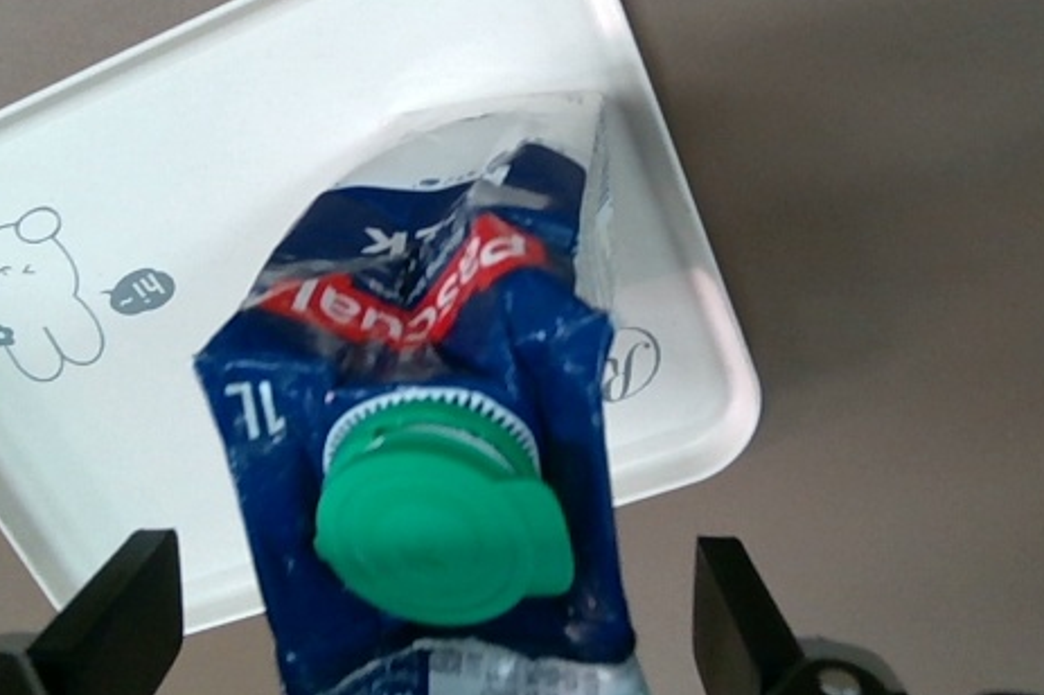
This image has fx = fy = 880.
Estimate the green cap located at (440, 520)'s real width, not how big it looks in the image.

0.031 metres.

